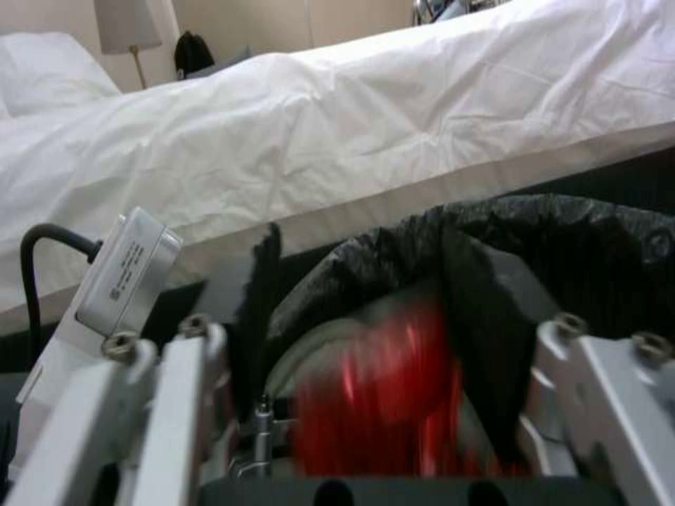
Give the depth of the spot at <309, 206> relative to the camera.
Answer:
479 mm.
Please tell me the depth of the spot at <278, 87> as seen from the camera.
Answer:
About 499 mm from the camera.
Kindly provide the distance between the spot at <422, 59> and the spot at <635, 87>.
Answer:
Best guess: 320 mm.
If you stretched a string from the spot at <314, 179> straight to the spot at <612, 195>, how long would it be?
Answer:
Roughly 506 mm in a straight line.
